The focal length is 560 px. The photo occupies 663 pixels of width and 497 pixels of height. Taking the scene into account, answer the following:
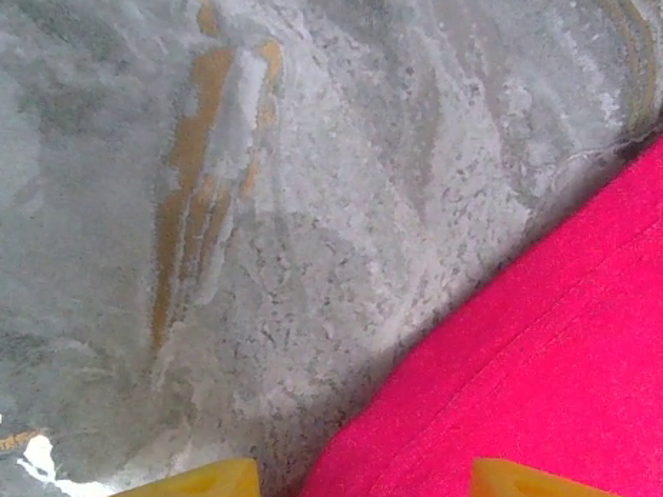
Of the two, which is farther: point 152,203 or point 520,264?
point 520,264

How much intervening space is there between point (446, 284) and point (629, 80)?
5.4 cm

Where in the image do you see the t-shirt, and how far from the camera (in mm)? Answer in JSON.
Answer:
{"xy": [635, 366], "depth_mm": 114}

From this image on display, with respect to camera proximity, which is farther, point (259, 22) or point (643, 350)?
point (643, 350)

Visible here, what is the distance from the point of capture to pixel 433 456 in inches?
4.13

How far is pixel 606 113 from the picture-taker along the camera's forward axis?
0.11 meters

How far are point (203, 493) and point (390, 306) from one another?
47 mm

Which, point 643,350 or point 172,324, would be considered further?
point 643,350

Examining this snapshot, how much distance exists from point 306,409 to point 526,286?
0.05m

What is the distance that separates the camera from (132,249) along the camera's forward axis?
0.289ft

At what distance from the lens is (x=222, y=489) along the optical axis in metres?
0.08

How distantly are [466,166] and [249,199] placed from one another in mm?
40

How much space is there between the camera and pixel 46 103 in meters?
0.08

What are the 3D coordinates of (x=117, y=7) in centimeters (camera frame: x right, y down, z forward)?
(-2.9, -3.3, 8.0)

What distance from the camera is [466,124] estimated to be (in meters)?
0.10

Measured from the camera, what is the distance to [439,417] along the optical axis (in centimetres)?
10.0

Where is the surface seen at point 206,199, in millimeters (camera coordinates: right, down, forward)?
(-20, -8, 90)

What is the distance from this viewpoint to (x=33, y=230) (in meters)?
0.08
